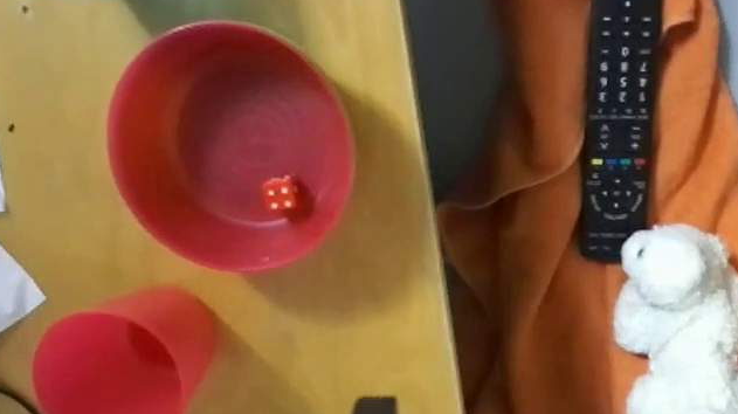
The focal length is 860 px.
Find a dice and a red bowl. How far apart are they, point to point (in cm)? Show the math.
Dice: pixel (282, 188), depth ≈ 44.7 cm
Red bowl: pixel (225, 115), depth ≈ 45.1 cm
Gap in the image plane ≈ 5.0 cm
Depth gap = 45.1 − 44.7 = 0.4 cm
Straight-line distance = √(gap in the image plane² + depth gap²) = √(5.0² + 0.4²) = 5.0 cm
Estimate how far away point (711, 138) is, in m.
0.659
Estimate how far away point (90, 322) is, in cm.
43.7
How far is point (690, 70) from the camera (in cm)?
63.5
